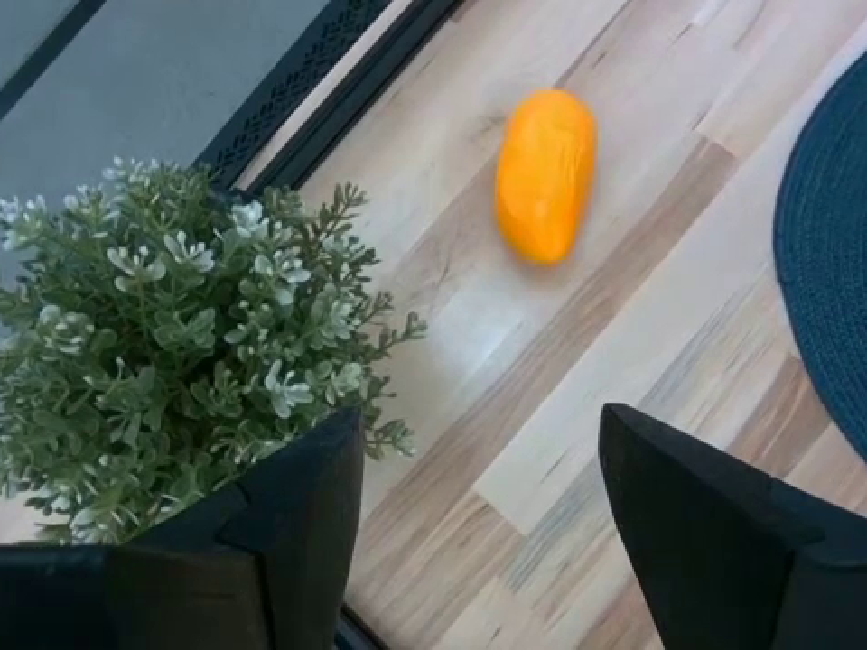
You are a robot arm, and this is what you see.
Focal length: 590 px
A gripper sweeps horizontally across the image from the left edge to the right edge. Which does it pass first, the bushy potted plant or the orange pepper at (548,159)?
the bushy potted plant
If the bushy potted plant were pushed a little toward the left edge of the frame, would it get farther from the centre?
yes
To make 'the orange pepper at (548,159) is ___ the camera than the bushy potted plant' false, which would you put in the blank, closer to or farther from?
closer to
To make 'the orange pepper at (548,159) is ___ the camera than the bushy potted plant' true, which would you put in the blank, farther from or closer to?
farther from
